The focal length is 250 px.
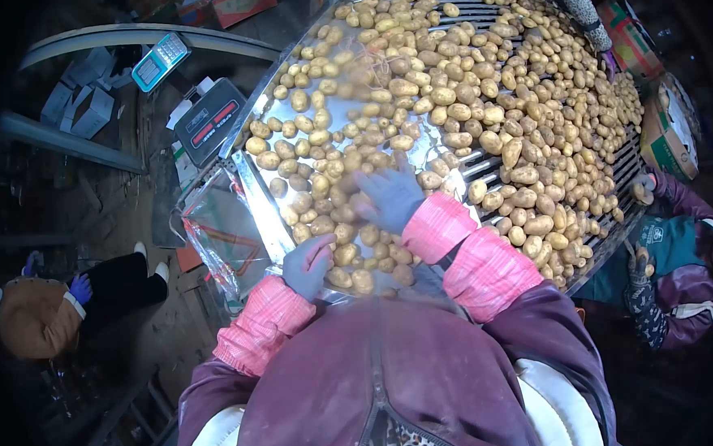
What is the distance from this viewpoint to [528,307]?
0.233 metres

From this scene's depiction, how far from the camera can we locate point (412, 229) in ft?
1.162

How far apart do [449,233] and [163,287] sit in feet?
5.528

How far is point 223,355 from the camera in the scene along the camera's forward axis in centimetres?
28.9

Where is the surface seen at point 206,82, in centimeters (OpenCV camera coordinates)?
(-74.7, -69.2, 91.9)

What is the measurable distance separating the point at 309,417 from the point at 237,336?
0.751 ft

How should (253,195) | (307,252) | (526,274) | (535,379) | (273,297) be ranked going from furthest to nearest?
(253,195), (307,252), (273,297), (526,274), (535,379)

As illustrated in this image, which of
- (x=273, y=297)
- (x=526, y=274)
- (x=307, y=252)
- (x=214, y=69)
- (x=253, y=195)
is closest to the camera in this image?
(x=526, y=274)

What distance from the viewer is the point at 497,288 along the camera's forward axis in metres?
0.277

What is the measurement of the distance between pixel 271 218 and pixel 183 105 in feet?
3.092

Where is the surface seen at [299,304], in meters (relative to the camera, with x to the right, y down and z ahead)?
(-0.089, 0.125, 0.363)

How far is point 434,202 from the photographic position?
1.120 feet

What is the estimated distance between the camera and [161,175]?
1172 mm

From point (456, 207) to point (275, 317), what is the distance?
0.315 meters

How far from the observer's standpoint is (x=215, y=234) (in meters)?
0.663

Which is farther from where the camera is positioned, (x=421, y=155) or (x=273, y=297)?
(x=421, y=155)

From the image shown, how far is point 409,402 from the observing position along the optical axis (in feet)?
0.432

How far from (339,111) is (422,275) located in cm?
39.4

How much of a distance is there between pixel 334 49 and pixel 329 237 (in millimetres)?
462

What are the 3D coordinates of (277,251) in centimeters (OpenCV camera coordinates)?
(-16.0, 5.7, 48.4)

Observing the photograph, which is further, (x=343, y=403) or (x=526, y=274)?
(x=526, y=274)

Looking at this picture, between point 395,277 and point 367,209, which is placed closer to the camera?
point 367,209

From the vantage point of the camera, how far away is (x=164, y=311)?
1.222m
